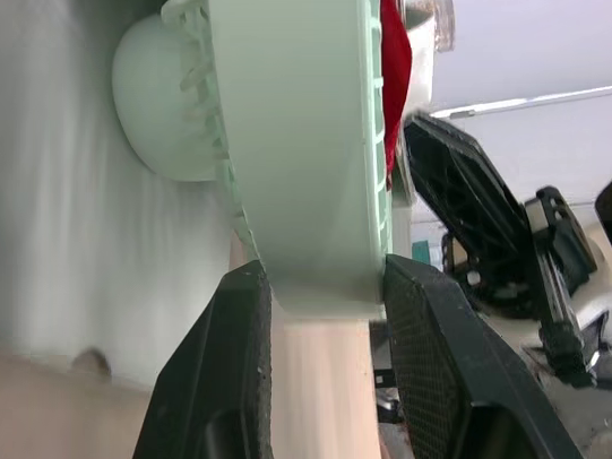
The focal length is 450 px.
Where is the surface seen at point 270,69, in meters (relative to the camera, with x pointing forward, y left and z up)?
(0.072, 0.006, 0.025)

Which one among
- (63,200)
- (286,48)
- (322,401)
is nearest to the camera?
(286,48)

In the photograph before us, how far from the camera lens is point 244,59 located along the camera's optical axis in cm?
7.1

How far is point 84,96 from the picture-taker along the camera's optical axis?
0.126 m

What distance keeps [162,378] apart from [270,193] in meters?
0.035

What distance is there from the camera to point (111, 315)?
0.125m

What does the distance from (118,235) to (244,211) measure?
6.7 cm

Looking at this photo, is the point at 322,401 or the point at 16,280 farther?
the point at 322,401

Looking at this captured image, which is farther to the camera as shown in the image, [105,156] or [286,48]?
[105,156]

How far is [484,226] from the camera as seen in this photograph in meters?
0.186

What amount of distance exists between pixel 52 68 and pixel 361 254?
9.3 centimetres

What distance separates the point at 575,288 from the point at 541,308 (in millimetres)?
28

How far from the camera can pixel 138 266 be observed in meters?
0.141

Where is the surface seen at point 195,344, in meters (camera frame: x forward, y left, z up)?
(0.068, 0.017, -0.018)

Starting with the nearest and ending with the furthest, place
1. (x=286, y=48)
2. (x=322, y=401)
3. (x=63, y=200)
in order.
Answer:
(x=286, y=48)
(x=63, y=200)
(x=322, y=401)

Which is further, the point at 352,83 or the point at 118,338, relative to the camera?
the point at 118,338

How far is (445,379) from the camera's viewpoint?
62mm

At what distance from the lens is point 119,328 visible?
0.128 meters

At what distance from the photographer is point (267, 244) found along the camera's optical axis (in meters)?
0.087

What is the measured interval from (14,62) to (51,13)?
23mm

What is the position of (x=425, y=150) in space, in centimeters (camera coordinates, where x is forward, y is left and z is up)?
(17.1, -4.5, 3.0)

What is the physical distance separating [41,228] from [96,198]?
2.3 centimetres

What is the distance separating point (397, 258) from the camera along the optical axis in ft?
0.302
